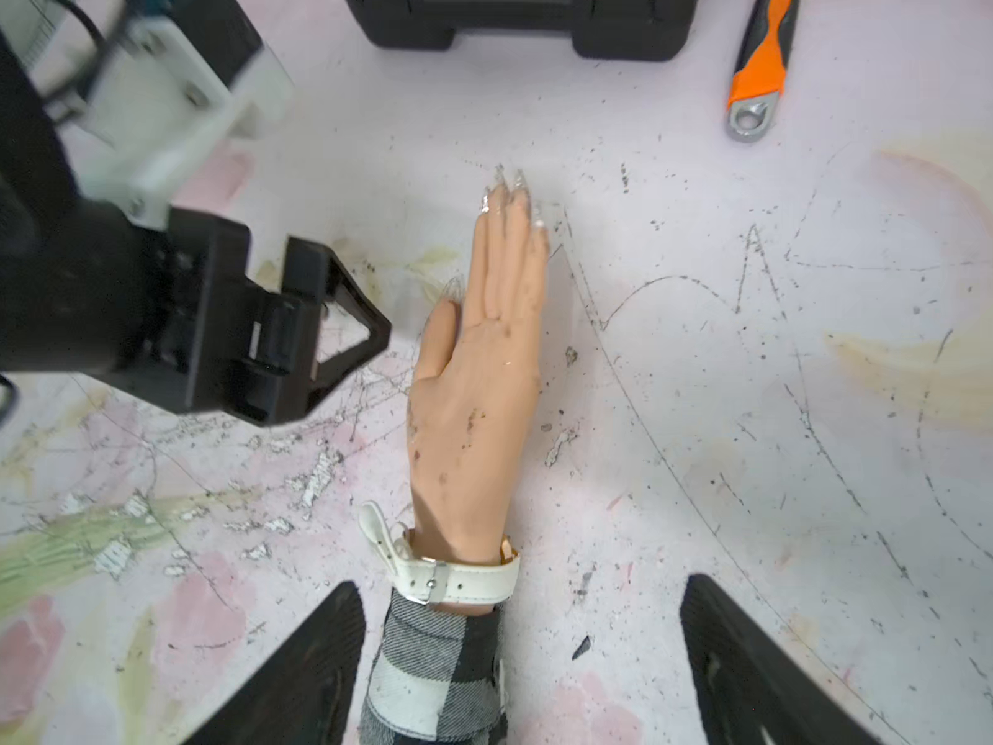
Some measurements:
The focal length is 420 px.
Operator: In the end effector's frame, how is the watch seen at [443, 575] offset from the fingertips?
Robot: left 3.3 cm; down 6.7 cm; forward 6.0 cm
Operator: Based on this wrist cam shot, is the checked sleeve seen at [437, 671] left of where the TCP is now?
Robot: yes
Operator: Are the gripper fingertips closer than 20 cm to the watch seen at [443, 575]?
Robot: yes
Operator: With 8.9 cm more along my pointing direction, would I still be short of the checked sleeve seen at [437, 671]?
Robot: no
